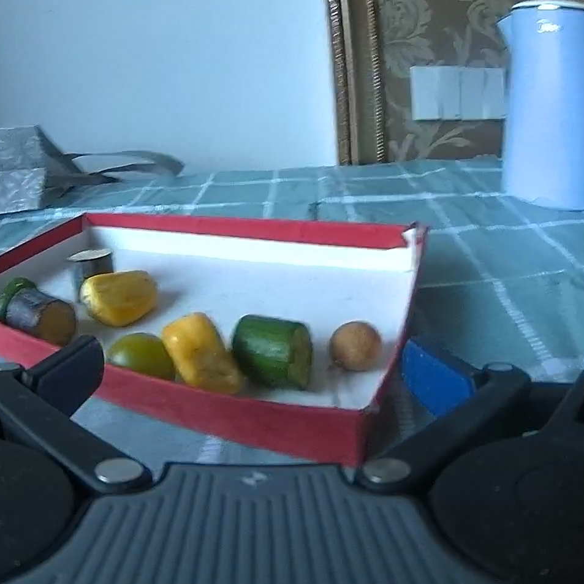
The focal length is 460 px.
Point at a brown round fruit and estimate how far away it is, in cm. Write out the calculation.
Location: (355, 342)
Endpoints: (329, 346), (381, 346)
Size in pixels = 381 - 329 = 52 px
Real size: about 2.7 cm
Distance from the camera = focal length * real size / size in pixels = 460 * 2.7 / 52 = 23.9 cm
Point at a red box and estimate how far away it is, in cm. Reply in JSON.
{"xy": [322, 276], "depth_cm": 32.8}
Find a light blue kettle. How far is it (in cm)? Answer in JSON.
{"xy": [563, 143], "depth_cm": 40.9}
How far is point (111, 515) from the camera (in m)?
0.05
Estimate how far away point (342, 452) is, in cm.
16.4
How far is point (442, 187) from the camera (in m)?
0.52
